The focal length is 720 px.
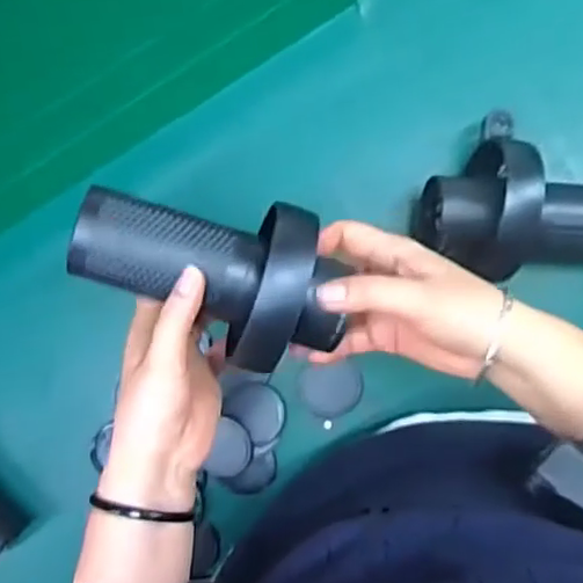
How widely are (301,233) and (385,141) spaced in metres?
0.274

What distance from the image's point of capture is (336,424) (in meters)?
0.593

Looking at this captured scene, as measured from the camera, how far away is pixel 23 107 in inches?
41.93

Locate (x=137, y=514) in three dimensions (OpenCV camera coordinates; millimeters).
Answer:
(-84, 122, 382)

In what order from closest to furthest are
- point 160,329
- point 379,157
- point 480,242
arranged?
point 160,329 → point 480,242 → point 379,157

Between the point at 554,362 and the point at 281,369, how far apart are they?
0.790 ft

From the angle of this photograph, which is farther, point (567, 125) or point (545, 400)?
point (567, 125)

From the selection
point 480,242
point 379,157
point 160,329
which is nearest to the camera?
point 160,329

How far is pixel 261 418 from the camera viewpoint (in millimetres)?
590

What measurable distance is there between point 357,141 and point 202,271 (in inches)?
11.55

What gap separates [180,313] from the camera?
38.6 centimetres

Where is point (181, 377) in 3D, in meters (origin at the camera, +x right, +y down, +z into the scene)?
(-0.061, 0.047, 0.391)

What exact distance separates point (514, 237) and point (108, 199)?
0.871ft

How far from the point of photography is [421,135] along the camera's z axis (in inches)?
25.30

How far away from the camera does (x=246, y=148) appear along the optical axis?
0.632 m

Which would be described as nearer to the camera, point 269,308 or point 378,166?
point 269,308

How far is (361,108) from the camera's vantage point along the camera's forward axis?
63.4cm

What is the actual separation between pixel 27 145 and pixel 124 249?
31.07 inches

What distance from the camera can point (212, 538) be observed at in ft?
1.945

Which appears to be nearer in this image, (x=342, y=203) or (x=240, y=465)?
(x=240, y=465)

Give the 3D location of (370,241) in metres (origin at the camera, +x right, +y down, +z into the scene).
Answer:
(0.046, -0.029, 0.444)

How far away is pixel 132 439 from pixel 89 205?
5.18 inches

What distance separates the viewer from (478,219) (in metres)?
0.517
